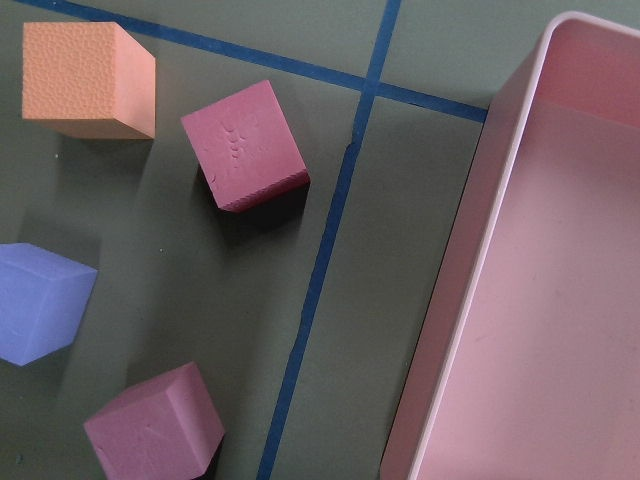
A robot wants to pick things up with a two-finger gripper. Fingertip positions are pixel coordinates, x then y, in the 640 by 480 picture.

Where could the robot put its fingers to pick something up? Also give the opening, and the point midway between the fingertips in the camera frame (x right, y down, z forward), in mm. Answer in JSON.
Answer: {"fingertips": [[198, 176], [307, 128]], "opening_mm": 82, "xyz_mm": [-47, -59, 316]}

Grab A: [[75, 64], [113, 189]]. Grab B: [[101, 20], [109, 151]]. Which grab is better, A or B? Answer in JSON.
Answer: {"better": "B", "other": "finger_hits_object"}

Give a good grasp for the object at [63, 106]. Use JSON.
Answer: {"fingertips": [[60, 141], [128, 28]]}

